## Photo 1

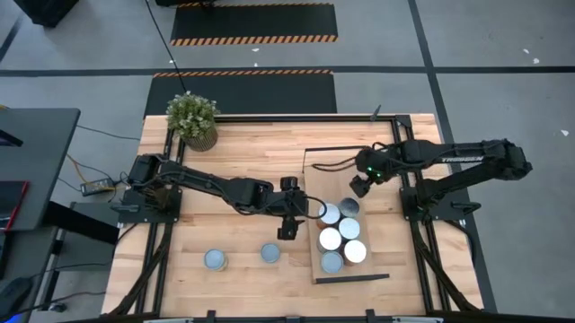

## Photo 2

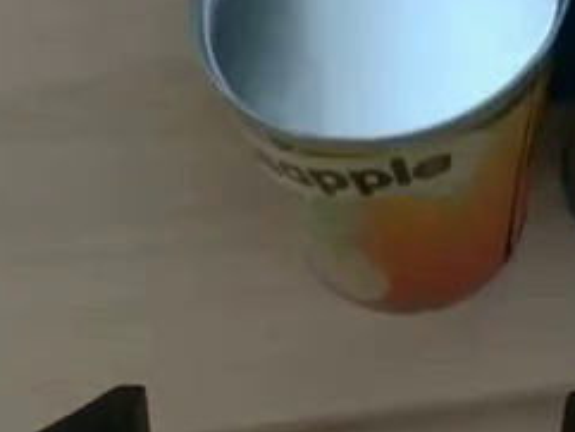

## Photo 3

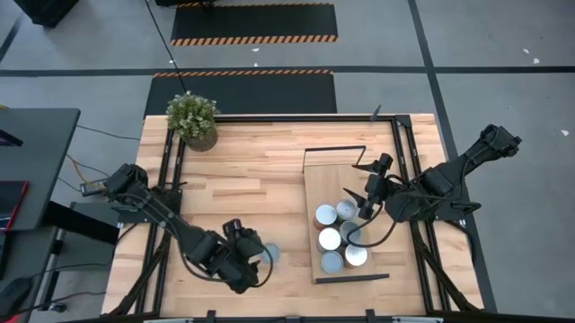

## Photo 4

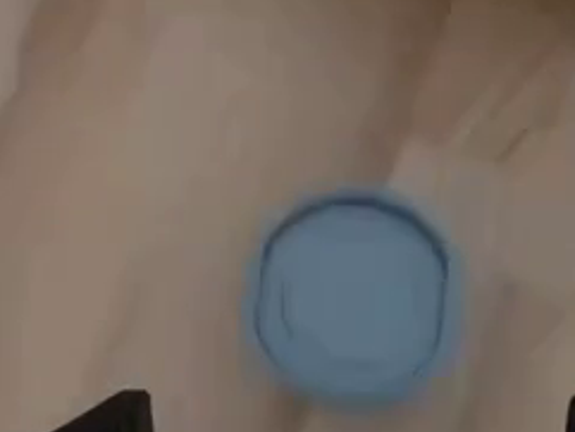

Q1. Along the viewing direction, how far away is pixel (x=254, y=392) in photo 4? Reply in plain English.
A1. 249 millimetres.

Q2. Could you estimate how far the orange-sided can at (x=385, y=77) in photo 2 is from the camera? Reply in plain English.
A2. 127 millimetres.

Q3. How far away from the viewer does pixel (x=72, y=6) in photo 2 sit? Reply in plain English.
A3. About 277 millimetres from the camera.

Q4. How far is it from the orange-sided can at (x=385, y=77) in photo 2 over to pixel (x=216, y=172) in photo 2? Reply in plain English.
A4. About 118 millimetres.

